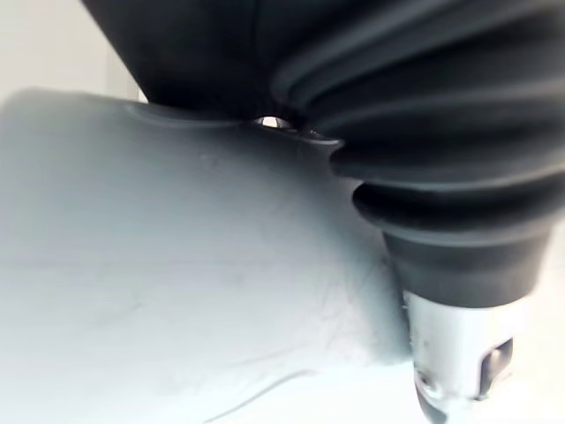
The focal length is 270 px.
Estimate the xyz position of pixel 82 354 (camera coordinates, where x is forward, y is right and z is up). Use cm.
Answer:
(5.9, -4.6, -2.9)

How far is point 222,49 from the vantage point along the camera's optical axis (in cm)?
6.6

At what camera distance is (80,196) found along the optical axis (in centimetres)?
7.1

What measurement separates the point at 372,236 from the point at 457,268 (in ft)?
0.094

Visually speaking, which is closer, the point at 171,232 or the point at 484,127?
the point at 484,127

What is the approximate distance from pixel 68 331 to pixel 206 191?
0.046m

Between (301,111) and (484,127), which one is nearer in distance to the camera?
(484,127)

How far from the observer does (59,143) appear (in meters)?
0.076

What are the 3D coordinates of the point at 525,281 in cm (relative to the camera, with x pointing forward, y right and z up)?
(6.5, 5.7, -1.5)

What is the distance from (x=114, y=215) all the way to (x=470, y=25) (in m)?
0.084

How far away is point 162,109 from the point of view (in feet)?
0.285

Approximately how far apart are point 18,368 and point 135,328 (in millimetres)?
23

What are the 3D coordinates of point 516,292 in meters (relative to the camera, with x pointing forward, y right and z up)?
(0.065, 0.056, -0.018)

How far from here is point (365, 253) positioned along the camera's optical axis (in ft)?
0.283

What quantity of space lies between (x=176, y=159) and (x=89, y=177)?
23mm

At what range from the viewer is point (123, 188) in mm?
74

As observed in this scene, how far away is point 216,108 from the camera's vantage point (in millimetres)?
88

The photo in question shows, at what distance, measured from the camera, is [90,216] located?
69 mm

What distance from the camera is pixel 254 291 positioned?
71 mm

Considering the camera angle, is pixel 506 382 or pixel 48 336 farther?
pixel 506 382

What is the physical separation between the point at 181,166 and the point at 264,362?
59 millimetres
